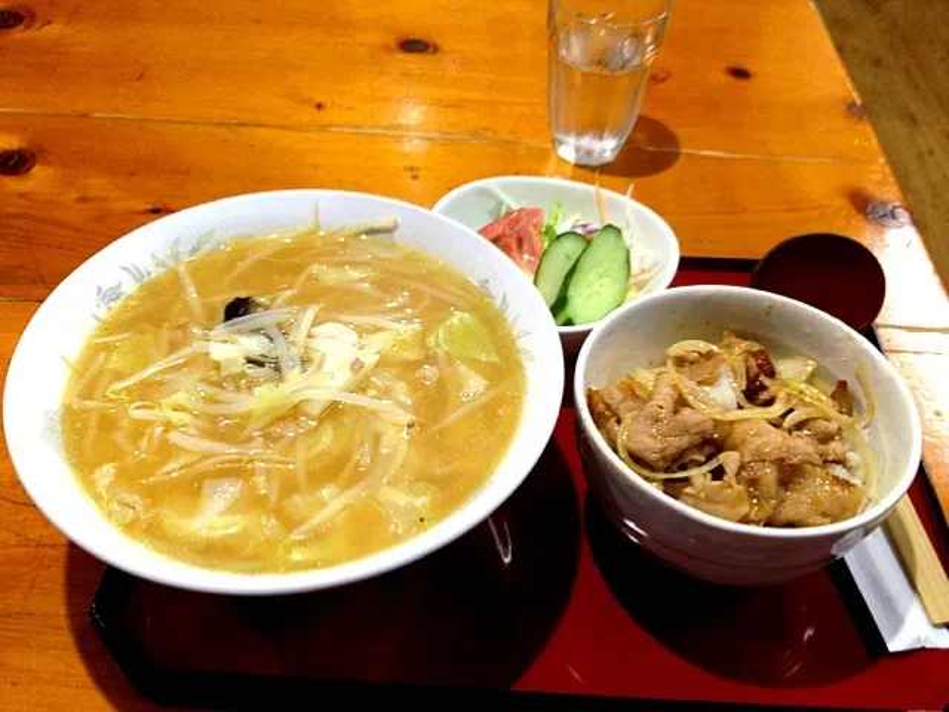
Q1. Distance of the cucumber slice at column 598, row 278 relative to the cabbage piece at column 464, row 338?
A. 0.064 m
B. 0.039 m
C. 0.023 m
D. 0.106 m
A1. D

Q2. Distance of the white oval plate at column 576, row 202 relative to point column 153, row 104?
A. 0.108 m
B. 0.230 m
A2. B

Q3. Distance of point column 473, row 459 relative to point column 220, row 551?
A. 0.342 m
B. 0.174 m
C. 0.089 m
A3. C

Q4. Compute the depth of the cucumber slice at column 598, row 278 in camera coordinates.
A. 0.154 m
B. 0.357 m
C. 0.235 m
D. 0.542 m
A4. D

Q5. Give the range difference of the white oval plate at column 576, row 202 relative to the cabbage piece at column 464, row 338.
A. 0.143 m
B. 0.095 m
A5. A

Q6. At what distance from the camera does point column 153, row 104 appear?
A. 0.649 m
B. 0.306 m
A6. A

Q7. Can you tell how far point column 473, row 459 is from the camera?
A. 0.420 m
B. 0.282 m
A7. A

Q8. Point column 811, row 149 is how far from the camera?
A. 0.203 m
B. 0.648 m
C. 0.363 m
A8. B

